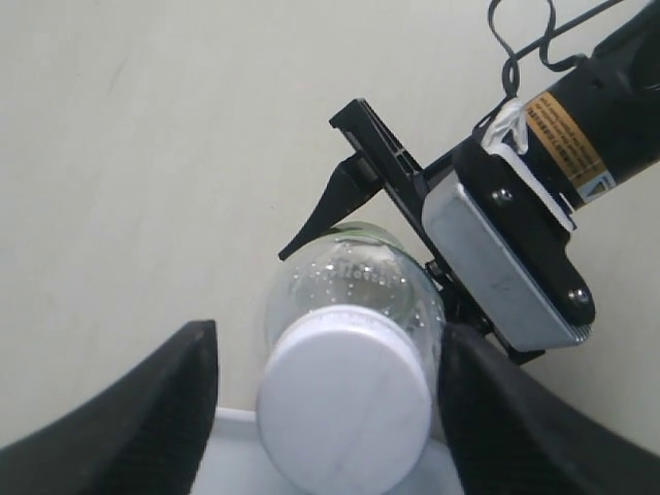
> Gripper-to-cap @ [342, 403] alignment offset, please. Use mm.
2 mm to the right; 9 mm down.
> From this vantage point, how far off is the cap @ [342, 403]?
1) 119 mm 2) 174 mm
1
